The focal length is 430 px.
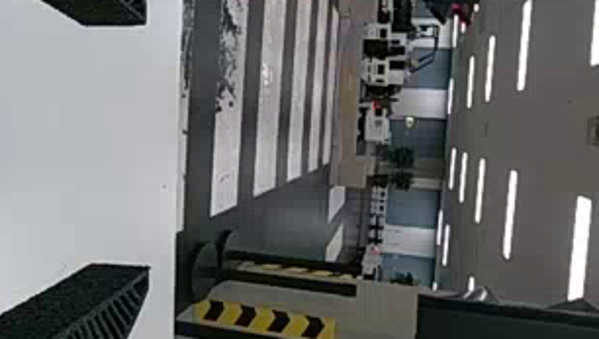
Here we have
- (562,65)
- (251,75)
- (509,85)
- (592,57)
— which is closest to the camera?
(251,75)

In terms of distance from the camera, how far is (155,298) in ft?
1.979

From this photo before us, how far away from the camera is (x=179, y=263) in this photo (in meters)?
2.228

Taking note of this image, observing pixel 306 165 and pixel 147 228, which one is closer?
pixel 147 228

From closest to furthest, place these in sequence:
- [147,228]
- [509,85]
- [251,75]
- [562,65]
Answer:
[147,228] → [251,75] → [562,65] → [509,85]

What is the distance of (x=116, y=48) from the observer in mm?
468

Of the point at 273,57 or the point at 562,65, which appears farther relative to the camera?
the point at 562,65

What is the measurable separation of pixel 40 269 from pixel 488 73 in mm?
8915

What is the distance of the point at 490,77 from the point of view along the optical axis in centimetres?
792.5

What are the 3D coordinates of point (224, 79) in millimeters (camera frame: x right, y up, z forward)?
(-452, 543, 2534)

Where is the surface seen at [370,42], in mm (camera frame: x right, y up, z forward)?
(1499, 2677, 8750)

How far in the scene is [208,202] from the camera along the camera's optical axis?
2.504 meters

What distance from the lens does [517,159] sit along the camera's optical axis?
5.817m

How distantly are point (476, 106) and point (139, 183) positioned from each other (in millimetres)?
9675

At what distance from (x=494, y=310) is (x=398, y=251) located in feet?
39.489

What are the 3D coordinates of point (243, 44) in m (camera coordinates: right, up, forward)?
(-0.369, 0.831, 2.776)

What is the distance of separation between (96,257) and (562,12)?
5.389m

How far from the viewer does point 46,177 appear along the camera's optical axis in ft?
1.303

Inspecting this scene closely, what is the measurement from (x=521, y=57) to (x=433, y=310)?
556.7 centimetres

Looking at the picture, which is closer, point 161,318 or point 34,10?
point 34,10

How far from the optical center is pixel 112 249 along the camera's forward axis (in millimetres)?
504

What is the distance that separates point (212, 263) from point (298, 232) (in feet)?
7.775

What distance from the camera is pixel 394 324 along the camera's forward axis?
2383mm
